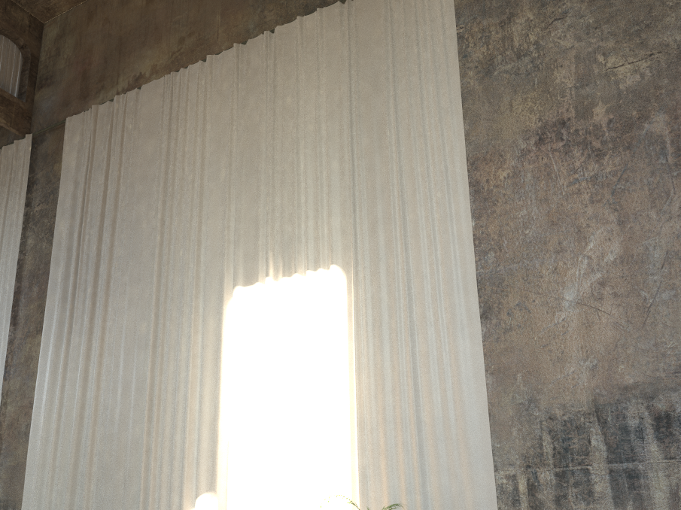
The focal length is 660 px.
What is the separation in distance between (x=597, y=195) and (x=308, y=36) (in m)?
5.18

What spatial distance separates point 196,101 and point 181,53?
4.76ft

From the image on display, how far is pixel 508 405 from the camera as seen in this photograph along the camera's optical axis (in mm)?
7235

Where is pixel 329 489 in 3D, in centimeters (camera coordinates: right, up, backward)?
(-14, -285, -779)

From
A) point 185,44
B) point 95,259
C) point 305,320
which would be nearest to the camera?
point 305,320

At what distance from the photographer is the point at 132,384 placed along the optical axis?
9.98 meters

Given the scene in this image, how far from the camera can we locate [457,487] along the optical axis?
7.04 meters

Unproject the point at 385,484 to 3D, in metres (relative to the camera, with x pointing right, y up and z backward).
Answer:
(0.52, -2.67, -7.43)

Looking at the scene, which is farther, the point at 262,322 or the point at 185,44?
the point at 185,44

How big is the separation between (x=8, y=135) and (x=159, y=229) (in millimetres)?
5698

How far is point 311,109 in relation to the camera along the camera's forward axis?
32.8 feet

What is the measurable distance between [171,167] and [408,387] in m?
5.74

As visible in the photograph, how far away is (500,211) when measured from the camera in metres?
8.11

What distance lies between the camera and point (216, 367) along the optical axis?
929cm

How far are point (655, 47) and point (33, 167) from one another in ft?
36.6

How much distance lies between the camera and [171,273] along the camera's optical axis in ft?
34.1

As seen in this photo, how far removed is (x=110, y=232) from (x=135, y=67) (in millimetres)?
3388

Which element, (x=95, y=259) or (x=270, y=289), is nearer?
(x=270, y=289)

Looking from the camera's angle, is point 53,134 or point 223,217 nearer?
point 223,217

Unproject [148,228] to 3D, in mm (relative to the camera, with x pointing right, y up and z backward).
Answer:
(-3105, 417, -10918)

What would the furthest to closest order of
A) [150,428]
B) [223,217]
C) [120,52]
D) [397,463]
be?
[120,52] > [223,217] > [150,428] > [397,463]

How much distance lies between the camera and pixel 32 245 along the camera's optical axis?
12.6 m

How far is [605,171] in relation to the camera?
7.64m
